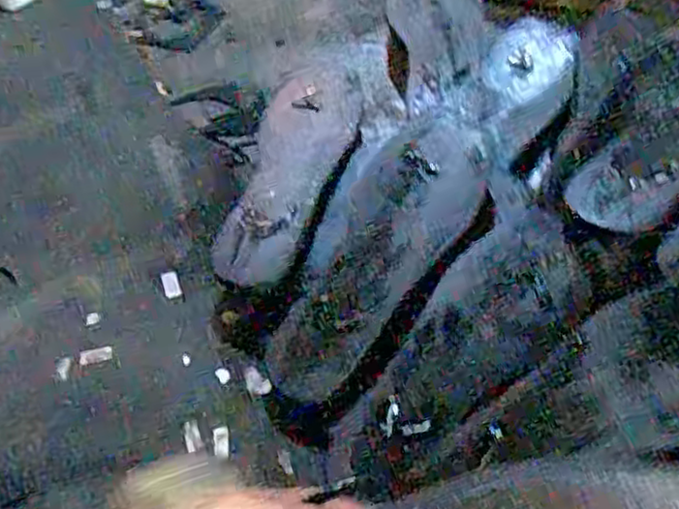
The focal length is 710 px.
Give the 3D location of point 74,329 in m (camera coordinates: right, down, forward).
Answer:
(-0.213, 0.060, 0.580)

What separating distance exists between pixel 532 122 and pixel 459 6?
0.154 metres

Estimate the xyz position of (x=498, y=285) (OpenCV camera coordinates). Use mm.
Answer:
(116, 23, 509)

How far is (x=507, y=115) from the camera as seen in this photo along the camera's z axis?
65.3 centimetres

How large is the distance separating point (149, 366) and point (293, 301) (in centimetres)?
12.4

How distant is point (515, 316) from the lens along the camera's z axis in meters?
0.495

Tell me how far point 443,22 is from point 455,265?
0.303m

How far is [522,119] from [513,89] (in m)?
0.035

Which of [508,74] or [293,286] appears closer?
[293,286]

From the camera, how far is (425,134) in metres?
0.587

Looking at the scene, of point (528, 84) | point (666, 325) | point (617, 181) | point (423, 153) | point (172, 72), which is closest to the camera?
point (666, 325)

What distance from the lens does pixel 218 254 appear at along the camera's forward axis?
1.973ft

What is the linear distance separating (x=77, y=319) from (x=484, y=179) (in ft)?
1.142

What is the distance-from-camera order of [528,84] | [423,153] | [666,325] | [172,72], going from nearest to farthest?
[666,325] → [423,153] → [528,84] → [172,72]

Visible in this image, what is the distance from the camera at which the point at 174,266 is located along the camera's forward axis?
615 mm

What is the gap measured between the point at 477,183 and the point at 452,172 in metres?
0.023

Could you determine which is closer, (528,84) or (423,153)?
(423,153)

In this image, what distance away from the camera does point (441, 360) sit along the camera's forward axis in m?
0.500

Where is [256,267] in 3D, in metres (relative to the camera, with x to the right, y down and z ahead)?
(-0.069, 0.011, 0.594)

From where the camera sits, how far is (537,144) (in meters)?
0.621

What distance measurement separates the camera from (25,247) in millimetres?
607

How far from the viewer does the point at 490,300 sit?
1.658ft
